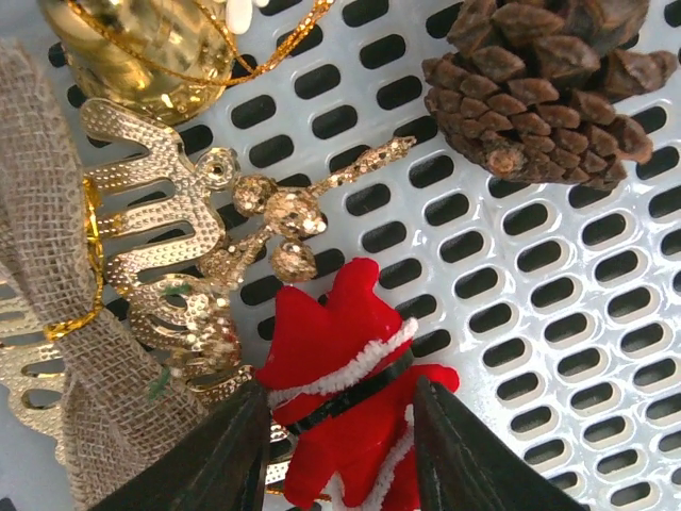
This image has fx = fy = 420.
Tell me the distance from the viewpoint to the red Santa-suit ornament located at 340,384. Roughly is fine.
about 8 cm
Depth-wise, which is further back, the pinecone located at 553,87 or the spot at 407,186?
the spot at 407,186
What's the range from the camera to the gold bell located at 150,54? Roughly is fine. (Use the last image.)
about 8 cm
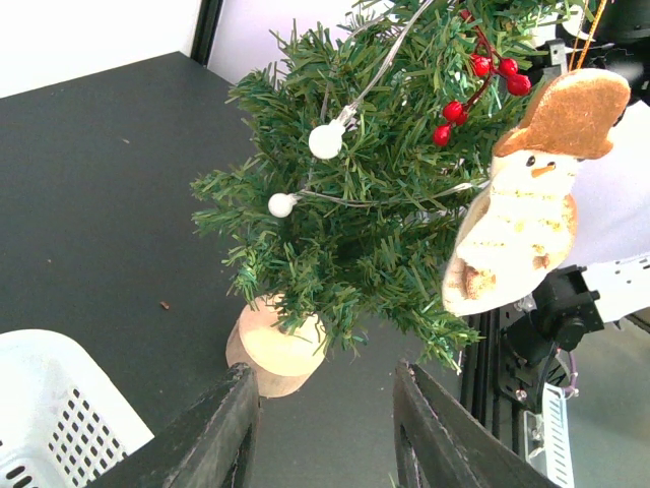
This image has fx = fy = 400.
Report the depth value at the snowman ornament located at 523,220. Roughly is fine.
about 18 cm
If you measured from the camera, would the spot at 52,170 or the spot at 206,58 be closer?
the spot at 52,170
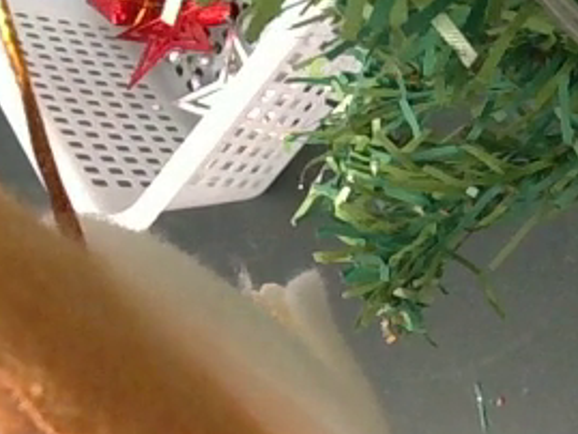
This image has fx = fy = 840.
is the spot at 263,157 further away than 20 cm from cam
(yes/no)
yes
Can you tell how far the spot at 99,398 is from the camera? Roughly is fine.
about 6 cm
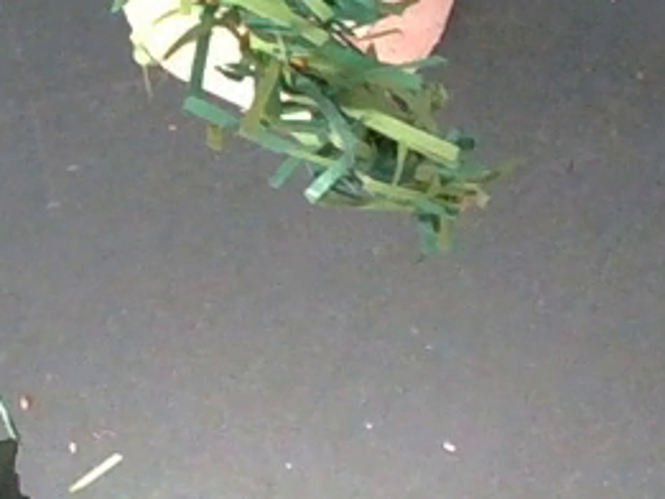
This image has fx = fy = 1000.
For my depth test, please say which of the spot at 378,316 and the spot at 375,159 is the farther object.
the spot at 378,316
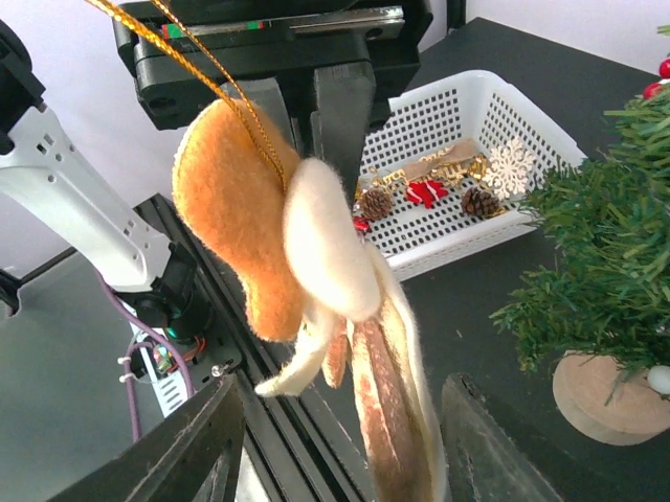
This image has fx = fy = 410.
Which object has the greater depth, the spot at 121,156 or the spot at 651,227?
the spot at 121,156
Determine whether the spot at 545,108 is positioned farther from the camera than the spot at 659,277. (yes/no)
yes
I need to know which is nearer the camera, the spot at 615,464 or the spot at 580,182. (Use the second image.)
the spot at 615,464
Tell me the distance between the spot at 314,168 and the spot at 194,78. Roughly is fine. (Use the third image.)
about 10 cm
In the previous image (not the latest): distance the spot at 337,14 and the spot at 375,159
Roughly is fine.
about 2 cm
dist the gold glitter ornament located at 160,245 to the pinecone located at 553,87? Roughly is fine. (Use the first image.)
about 8 cm
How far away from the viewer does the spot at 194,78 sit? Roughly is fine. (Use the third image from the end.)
about 51 cm
